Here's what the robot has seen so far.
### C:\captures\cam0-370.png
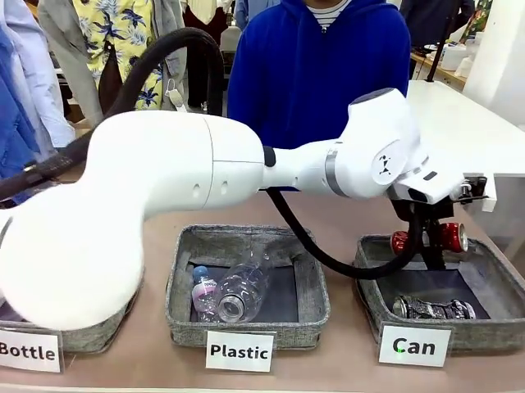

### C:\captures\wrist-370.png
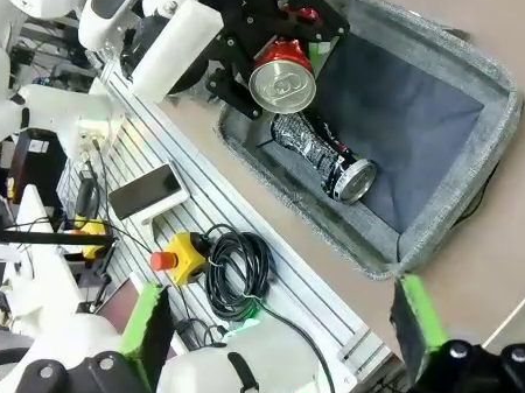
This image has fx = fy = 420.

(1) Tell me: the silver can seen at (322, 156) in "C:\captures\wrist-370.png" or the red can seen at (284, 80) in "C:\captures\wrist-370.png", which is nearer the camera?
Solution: The red can.
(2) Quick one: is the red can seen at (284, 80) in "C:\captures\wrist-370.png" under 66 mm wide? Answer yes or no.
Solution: Yes.
